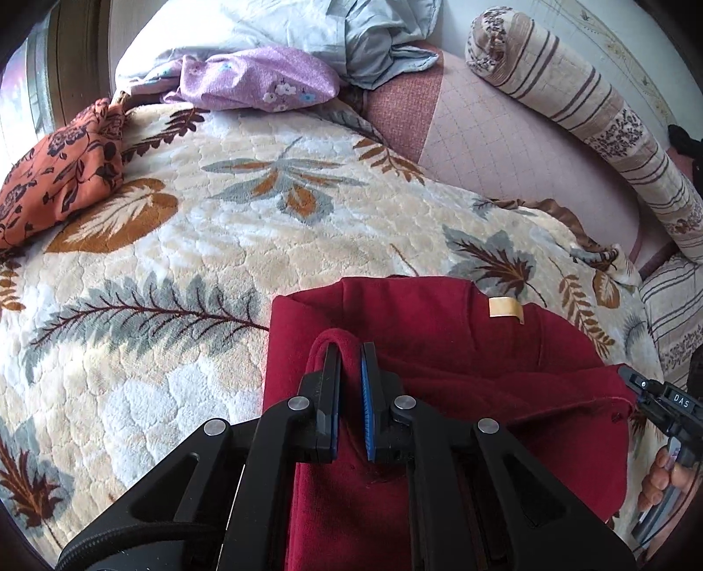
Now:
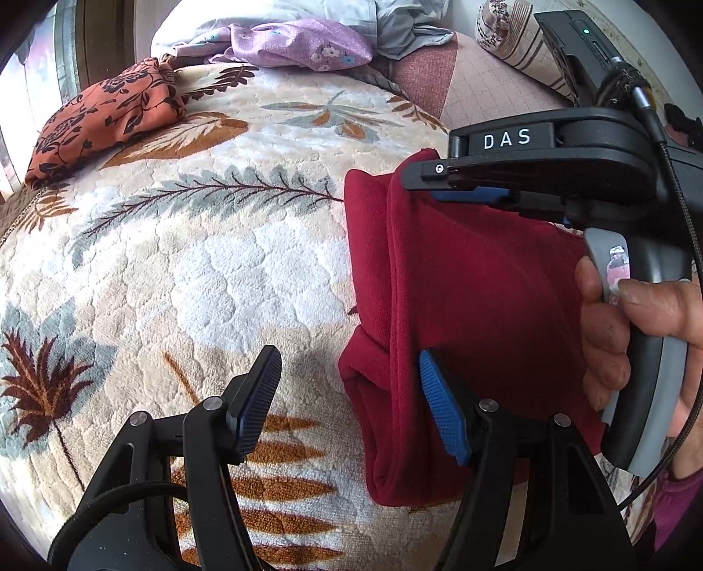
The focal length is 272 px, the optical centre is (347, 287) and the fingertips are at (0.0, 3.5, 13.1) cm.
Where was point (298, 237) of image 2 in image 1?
[211, 387]
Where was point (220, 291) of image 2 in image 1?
[141, 447]
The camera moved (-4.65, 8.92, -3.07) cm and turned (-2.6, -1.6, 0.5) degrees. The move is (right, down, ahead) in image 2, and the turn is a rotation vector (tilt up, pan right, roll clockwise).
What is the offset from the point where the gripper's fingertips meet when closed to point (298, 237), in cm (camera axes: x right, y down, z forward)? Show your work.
Same point in image 1: (211, 387)
Lens distortion: too large to triangulate
Depth by eye: about 17.8 cm
Right of the camera: about -3.3 cm
Down from the camera: about -3.4 cm
From the fingertips = (right, down, depth) - fingertips = (-3.3, -3.4, 17.8) - (0.0, 3.5, 13.1) = (-3.3, -6.9, 4.7) cm
Between the fingers? no
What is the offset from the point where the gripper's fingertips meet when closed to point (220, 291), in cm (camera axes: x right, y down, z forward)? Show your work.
Same point in image 1: (141, 447)
Lens distortion: too large to triangulate
Depth by eye: about 14.3 cm
Right of the camera: about -7.3 cm
Down from the camera: about 0.2 cm
From the fingertips = (right, down, depth) - fingertips = (-7.3, 0.2, 14.3) - (0.0, 3.5, 13.1) = (-7.3, -3.3, 1.2) cm
Between the fingers? no
